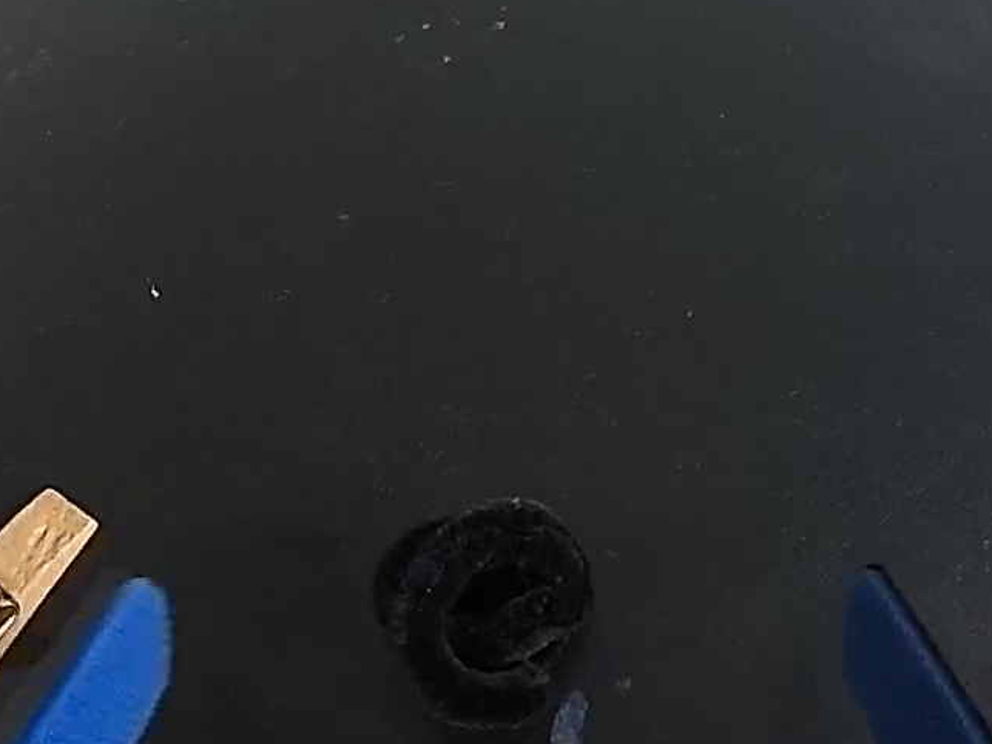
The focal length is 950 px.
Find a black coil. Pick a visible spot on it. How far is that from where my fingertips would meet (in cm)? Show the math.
Where the fingertips would meet: pixel (504, 589), depth: about 12.9 cm
Black coil: pixel (491, 618), depth: about 11.4 cm
Forward = object depth - fingertip depth = 11.4 - 12.9 = -1.5 cm
Right of the fingertips: about -0.2 cm
Down from the fingertips: about 0.0 cm
Distance = sqrt(forward^2 + right^2 + down^2) = sqrt((-1.5)^2 + (-0.2)^2 + 0.0^2) = 1.5 cm
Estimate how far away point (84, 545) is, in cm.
13.6
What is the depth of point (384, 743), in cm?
12.0
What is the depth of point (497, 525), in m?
0.119
